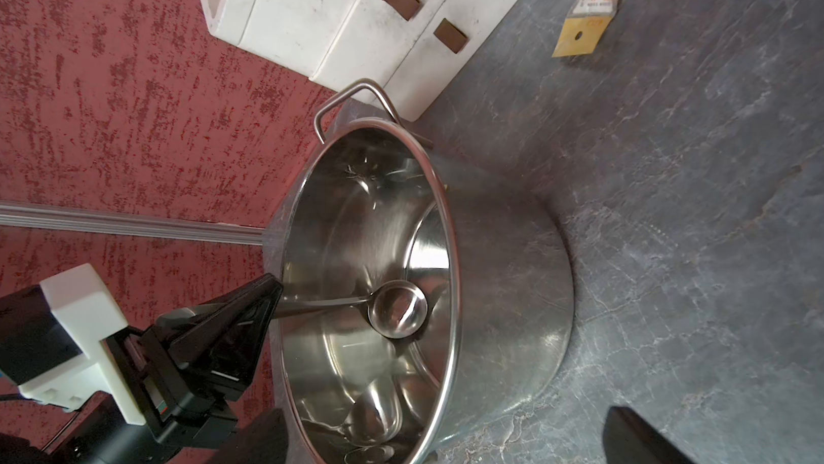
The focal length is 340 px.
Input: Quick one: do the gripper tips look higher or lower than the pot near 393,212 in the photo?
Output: The gripper tips are lower in the photo.
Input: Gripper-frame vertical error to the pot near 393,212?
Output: The TCP, moving up or down in the gripper's frame to center on the pot near 393,212, needs to go 6.9 centimetres down.
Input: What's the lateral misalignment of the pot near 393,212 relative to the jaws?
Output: Just about 5.9 centimetres to the left.
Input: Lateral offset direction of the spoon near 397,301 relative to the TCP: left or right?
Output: The spoon near 397,301? left.
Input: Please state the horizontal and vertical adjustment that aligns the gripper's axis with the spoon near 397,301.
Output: It's 5.3 centimetres to the left and 15.4 centimetres down.
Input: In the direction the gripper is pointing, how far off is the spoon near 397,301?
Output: About 26.2 centimetres.
